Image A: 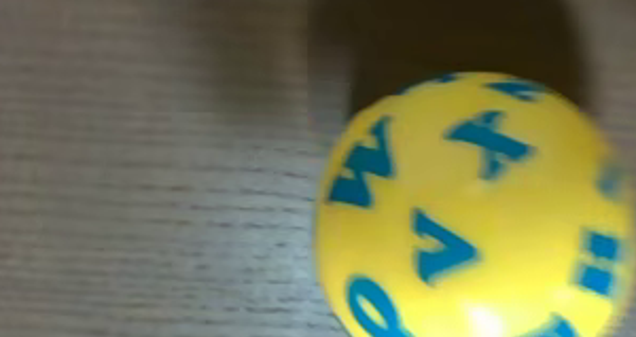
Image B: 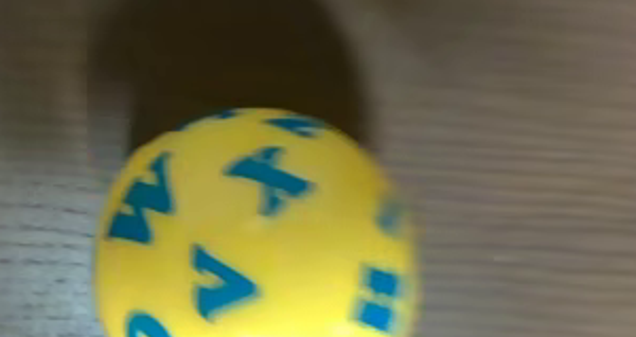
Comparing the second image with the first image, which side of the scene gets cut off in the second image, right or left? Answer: Left
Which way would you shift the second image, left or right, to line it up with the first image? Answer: Right
